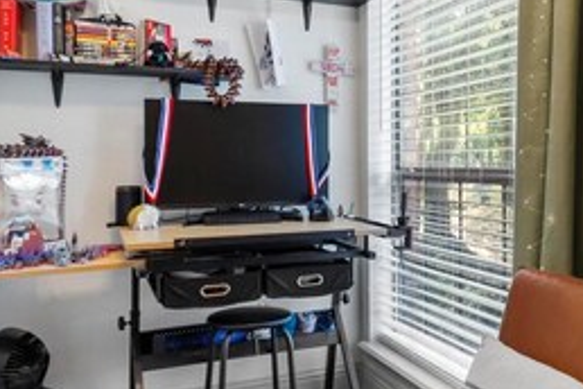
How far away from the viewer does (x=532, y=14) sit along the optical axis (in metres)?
1.74

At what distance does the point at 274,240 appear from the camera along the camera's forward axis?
2.62m

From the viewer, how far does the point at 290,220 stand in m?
2.98

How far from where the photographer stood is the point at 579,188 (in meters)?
1.62

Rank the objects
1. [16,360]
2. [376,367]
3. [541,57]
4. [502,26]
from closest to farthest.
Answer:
[541,57], [502,26], [16,360], [376,367]

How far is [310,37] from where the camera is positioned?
10.8 feet

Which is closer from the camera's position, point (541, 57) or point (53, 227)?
point (541, 57)

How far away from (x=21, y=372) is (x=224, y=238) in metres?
0.88

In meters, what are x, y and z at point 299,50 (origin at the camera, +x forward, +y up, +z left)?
(3.27, 0.74, -0.06)

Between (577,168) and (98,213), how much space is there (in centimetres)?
217

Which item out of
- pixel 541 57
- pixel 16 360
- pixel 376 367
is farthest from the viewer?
pixel 376 367

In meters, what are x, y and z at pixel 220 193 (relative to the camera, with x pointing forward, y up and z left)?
(3.02, 0.01, 0.29)

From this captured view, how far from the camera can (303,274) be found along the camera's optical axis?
2.67 metres

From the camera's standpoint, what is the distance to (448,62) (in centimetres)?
260

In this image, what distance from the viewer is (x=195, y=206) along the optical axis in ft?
9.87

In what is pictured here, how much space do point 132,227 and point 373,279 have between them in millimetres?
1207

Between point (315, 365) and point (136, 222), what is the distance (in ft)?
3.91

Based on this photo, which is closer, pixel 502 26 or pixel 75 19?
pixel 502 26

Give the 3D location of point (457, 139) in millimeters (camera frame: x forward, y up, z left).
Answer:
(2569, 232, -703)

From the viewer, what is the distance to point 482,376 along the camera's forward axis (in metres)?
1.32

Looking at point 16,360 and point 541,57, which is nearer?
point 541,57

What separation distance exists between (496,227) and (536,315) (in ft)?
3.14

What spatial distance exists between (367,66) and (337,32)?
24cm
